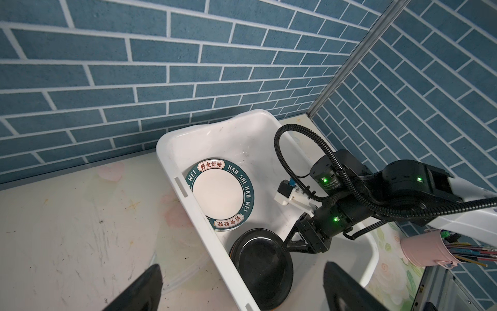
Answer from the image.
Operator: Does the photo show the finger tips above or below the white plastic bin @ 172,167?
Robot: Below
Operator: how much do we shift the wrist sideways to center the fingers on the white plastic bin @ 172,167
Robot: Left: 11.7 centimeters
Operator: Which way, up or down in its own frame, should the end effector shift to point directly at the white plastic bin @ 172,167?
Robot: Down
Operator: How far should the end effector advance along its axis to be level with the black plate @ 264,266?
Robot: 19.7 centimeters
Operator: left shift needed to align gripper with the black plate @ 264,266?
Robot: No
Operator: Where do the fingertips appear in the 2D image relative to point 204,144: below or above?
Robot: Below
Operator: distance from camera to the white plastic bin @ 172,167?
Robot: 30.2 centimeters
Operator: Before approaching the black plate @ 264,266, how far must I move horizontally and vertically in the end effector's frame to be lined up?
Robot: Right: 5.5 centimeters; down: 26.8 centimeters
